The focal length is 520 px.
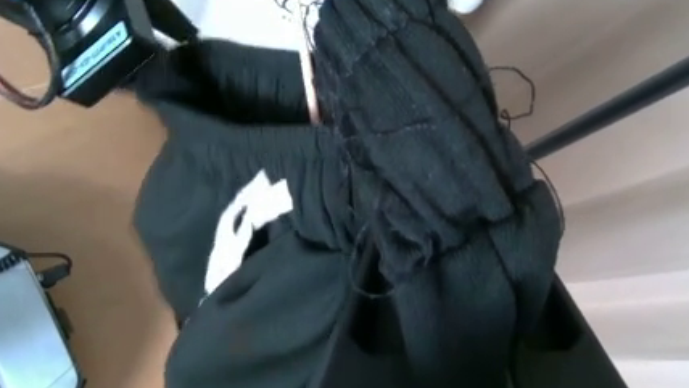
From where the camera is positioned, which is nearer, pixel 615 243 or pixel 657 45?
pixel 657 45

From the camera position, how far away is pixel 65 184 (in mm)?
1223

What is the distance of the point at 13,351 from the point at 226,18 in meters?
0.637

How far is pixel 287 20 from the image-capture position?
81.4cm

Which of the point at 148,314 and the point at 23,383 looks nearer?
the point at 23,383

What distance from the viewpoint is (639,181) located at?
735 millimetres

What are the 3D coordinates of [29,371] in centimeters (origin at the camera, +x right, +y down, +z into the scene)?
(-50.8, 28.9, 88.8)

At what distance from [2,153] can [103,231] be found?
258 millimetres

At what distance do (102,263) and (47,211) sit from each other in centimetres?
15.7

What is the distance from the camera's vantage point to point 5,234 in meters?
1.152

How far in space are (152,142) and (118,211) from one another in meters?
0.186

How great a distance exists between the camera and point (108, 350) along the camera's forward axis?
116.1 cm

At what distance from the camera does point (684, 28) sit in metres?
0.560

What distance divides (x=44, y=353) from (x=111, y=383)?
279 mm

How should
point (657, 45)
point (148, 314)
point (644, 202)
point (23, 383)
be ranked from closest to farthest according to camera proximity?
point (657, 45), point (644, 202), point (23, 383), point (148, 314)

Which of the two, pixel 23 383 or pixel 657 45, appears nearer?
pixel 657 45

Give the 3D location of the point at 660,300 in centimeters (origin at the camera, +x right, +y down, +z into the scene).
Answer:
(48.9, 16.4, 74.3)

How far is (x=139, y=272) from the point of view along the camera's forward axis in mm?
1225

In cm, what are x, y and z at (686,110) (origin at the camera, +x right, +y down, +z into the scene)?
(43.1, -10.7, 60.7)

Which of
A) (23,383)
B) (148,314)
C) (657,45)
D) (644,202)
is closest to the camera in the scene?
(657,45)

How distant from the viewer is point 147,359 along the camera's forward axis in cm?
118.1

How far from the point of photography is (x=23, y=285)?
0.919 meters

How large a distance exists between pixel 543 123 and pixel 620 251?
0.236 metres
